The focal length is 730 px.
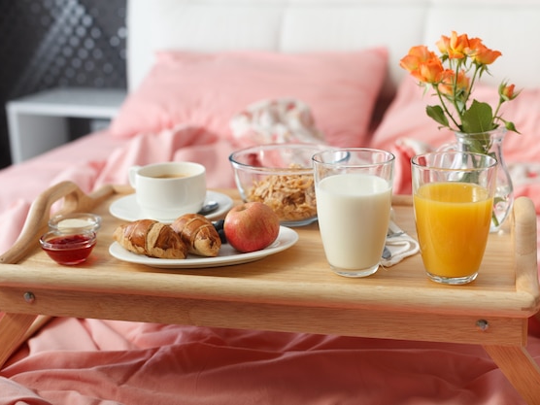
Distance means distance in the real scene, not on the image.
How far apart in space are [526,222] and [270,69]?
147cm

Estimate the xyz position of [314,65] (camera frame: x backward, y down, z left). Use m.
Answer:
(-2.45, -0.46, -0.15)

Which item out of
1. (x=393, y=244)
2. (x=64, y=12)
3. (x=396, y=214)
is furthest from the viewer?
(x=64, y=12)

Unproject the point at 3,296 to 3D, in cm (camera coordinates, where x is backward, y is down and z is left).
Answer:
(-113, 15, 42)

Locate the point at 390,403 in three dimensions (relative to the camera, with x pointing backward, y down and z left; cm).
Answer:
(-109, 30, -18)

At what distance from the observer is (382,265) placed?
3.58 feet

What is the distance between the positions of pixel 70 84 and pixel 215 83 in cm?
124

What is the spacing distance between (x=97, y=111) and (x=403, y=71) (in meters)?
1.23

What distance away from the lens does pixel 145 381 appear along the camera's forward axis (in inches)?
45.9

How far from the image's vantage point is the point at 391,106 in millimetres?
2403

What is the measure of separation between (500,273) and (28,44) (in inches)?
112

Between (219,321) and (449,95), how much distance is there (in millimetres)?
528

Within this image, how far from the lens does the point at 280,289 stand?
101 centimetres

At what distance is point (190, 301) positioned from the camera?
42.0 inches

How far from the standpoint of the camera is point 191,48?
276 cm

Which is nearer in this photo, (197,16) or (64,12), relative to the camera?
(197,16)

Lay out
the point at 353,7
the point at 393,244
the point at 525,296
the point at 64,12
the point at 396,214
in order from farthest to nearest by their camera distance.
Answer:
the point at 64,12 → the point at 353,7 → the point at 396,214 → the point at 393,244 → the point at 525,296

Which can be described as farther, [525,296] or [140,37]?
[140,37]

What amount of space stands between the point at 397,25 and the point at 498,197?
4.72 ft

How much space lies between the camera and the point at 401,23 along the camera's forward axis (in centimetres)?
257

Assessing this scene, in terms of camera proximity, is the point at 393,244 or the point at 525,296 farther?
the point at 393,244

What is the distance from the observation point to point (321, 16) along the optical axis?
2.64 meters

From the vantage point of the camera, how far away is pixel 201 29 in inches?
108
